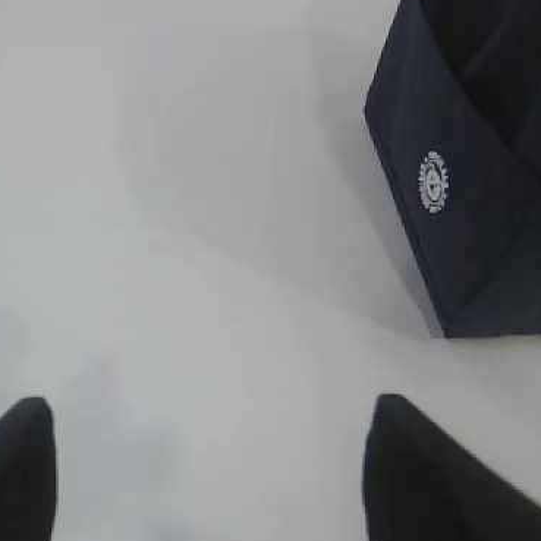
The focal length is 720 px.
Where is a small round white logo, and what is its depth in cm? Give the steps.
Location: (436, 182)
Endpoints: (433, 151), (433, 213)
Size in pixels = 213 - 151 = 62 px
Physical size ≈ 3.4 cm
Distance = focal length × physical size / size in pixels = 720 × 3.4 / 62 = 39.5 cm
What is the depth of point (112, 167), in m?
0.510
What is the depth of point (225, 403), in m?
0.392
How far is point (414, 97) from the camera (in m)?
0.423
